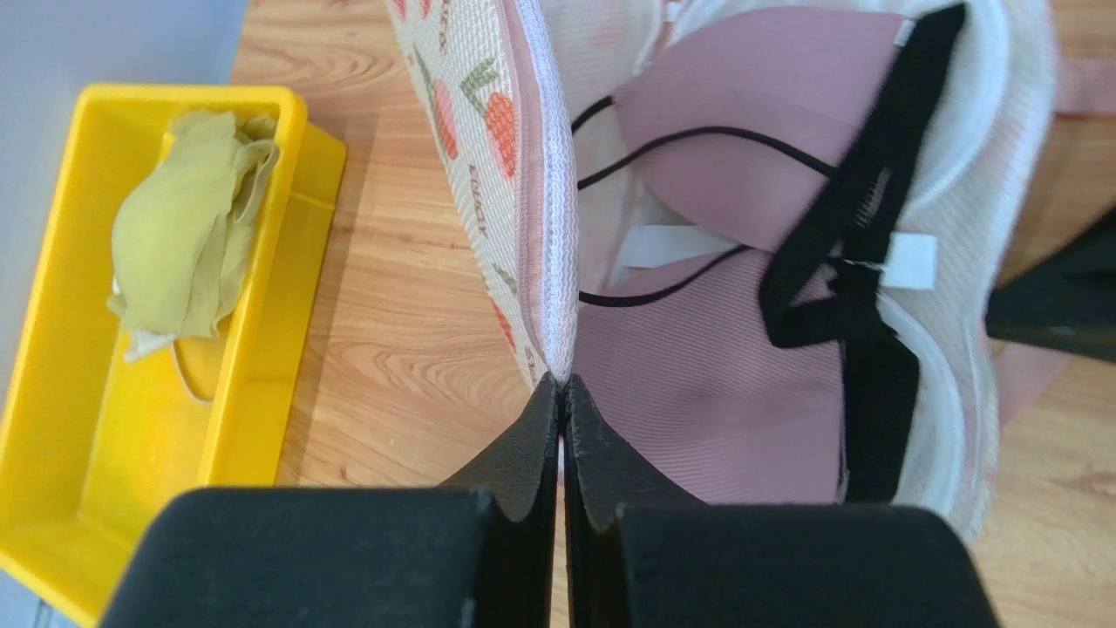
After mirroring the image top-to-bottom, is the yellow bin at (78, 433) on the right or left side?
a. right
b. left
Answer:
b
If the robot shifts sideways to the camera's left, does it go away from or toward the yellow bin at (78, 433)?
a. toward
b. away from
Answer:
a
